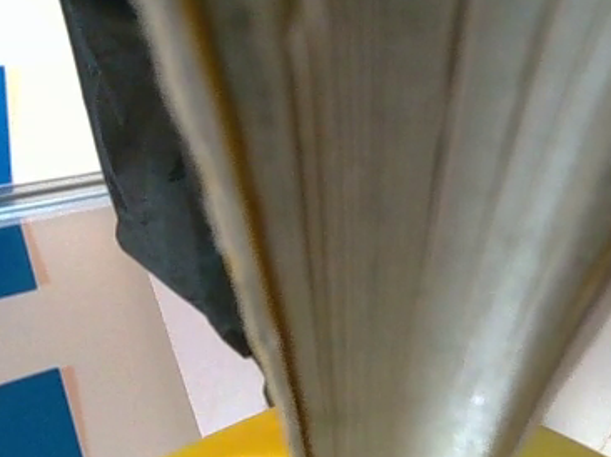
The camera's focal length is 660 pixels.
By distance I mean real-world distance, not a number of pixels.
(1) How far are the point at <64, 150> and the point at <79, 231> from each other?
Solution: 12.4 centimeters
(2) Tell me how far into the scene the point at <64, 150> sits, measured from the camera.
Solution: 88.6 centimeters
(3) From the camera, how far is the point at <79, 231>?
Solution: 95.2 centimeters
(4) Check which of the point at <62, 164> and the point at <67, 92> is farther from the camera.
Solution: The point at <62, 164>
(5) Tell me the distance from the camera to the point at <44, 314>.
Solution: 89.1 centimeters
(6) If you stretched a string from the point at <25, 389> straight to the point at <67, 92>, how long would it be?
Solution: 36.5 centimeters
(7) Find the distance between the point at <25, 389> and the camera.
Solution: 84.6 centimeters
